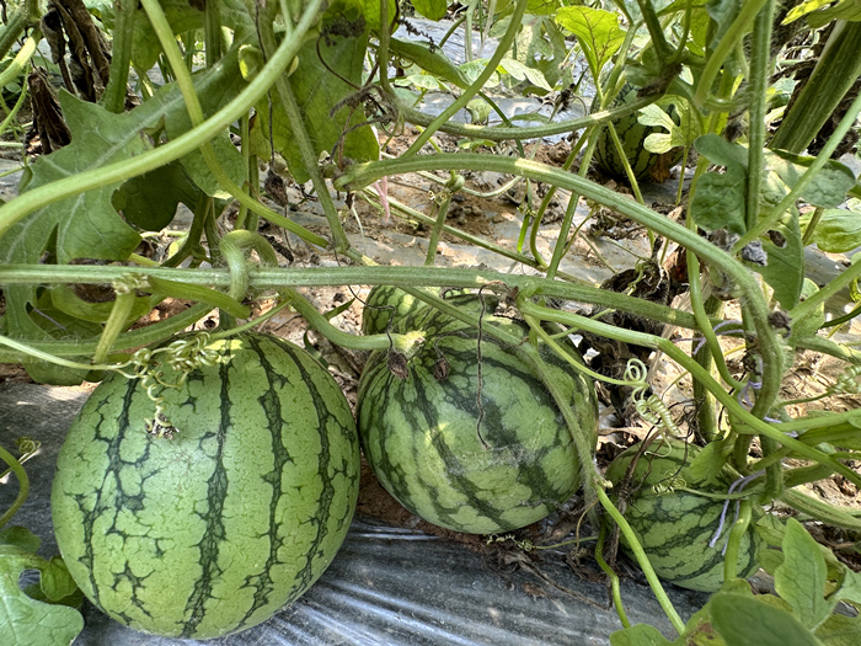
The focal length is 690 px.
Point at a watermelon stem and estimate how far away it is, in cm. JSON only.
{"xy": [642, 561], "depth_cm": 50.7}
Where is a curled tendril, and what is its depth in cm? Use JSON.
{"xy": [155, 374], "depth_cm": 46.6}
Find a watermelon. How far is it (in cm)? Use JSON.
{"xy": [207, 491], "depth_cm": 51.2}
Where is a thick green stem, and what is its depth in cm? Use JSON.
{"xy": [619, 204], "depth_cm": 43.7}
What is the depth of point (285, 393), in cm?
56.3
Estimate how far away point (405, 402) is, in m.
0.599
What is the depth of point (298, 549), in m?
0.553
